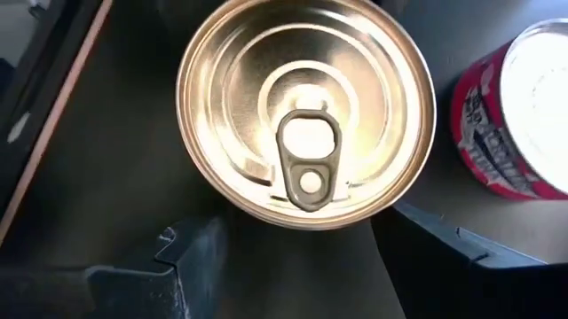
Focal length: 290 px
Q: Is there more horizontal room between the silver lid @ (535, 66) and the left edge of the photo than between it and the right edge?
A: Yes
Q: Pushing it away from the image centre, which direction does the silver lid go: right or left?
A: Right
